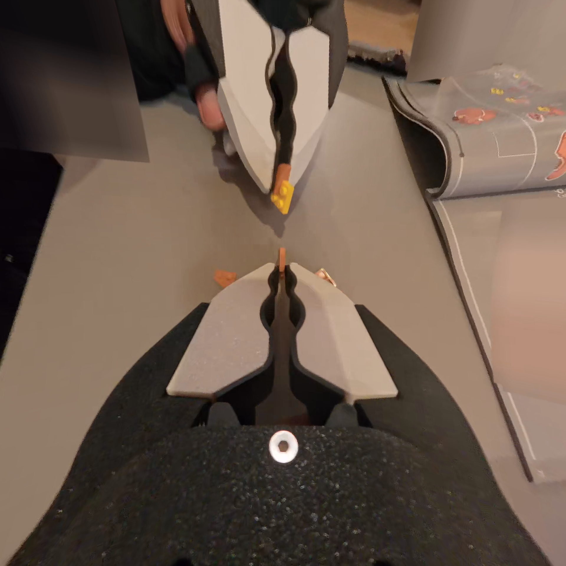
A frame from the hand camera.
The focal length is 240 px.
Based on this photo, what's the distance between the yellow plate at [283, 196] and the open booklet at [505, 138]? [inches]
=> Around 6.4 inches.
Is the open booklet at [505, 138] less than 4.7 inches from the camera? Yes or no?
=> No.
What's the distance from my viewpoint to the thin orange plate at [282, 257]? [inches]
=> Around 6.3 inches.
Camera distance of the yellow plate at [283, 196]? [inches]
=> Around 5.3 inches.
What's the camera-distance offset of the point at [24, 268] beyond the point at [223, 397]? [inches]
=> Around 4.9 inches.
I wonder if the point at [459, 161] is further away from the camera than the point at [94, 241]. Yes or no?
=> No.
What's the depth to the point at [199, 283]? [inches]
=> Around 7.0 inches.
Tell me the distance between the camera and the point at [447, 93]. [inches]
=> Around 8.7 inches.
